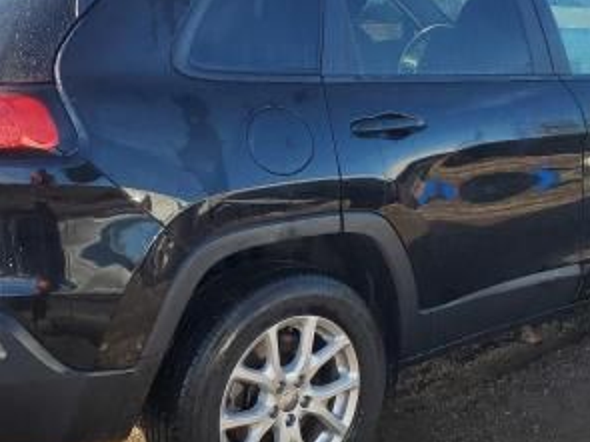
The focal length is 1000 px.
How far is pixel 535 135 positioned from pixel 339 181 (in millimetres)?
908

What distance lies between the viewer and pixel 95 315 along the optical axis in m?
2.55

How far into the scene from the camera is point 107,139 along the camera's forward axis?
2516 millimetres

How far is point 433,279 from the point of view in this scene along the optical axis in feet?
10.7

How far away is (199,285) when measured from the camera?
282 centimetres

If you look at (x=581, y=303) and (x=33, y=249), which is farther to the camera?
(x=581, y=303)

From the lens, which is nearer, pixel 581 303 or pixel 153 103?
pixel 153 103

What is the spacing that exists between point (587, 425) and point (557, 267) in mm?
594

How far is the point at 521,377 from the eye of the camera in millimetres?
4046

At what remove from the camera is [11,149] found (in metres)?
2.45

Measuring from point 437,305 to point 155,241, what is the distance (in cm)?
112

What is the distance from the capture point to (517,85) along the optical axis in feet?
11.4

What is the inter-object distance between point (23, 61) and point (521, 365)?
2.50m

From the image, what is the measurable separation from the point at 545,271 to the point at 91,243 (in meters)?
1.81

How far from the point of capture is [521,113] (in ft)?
11.3

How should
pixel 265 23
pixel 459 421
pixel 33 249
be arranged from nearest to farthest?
pixel 33 249 → pixel 265 23 → pixel 459 421

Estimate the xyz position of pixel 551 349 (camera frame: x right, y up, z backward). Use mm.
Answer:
(1105, -552, -4302)

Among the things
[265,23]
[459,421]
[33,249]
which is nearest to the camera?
[33,249]

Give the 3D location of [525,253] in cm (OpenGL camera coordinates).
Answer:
(81, -11, -352)

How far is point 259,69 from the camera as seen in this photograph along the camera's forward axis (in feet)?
9.37

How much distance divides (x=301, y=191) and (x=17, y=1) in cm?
92

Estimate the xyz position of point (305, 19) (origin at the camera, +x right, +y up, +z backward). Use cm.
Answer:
(3, 61, -300)

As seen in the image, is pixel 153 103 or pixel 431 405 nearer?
pixel 153 103
